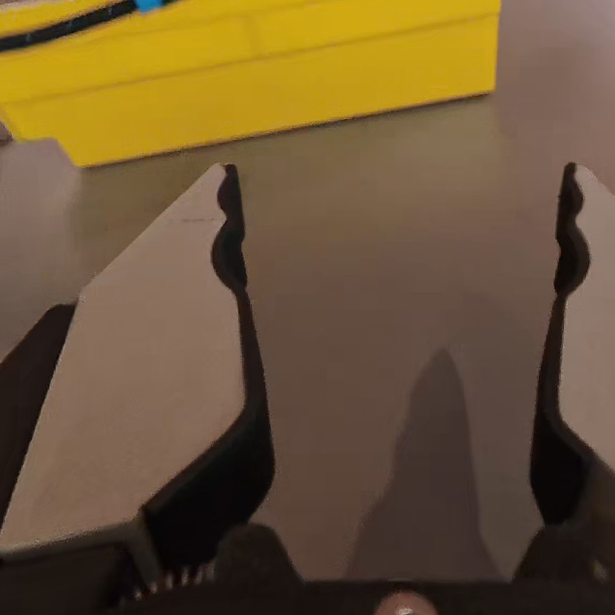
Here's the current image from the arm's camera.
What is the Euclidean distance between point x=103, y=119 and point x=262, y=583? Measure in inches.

roughly 13.0 in

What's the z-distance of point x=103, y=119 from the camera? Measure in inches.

roughly 13.5 in

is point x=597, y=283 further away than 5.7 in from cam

nope

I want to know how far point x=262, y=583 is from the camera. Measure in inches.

roughly 2.3 in

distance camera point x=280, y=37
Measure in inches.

roughly 12.2 in

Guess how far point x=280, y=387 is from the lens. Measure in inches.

roughly 9.5 in

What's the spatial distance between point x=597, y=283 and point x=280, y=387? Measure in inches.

roughly 6.5 in

